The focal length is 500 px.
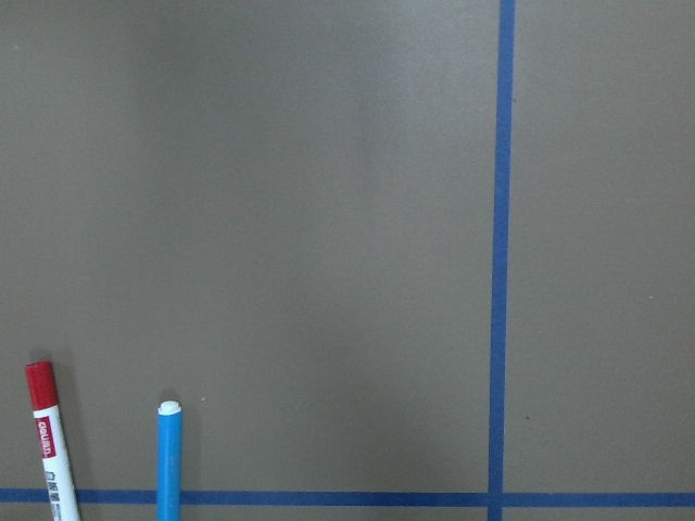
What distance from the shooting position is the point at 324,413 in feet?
1.133

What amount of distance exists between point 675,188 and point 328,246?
0.235 metres

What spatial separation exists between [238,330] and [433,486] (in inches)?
6.78

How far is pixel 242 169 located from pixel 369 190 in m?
0.088

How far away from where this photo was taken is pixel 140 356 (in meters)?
0.348

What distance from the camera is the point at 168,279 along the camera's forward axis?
34.5 cm

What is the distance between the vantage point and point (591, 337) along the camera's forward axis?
33.8cm

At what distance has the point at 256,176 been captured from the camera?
341 millimetres

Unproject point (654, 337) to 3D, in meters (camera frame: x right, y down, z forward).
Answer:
(0.206, 0.053, 0.337)

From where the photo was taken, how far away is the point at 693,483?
1.112 feet

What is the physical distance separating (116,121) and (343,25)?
0.550 ft

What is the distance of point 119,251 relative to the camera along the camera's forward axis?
346 mm

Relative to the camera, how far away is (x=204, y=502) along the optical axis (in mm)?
349

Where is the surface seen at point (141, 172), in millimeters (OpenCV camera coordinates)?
(-141, -60, 343)

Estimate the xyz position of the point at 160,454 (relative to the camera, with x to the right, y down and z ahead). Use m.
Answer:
(-0.127, 0.132, 0.337)

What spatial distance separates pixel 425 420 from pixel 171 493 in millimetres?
179

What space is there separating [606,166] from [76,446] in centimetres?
41.2

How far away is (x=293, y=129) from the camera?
0.339 m
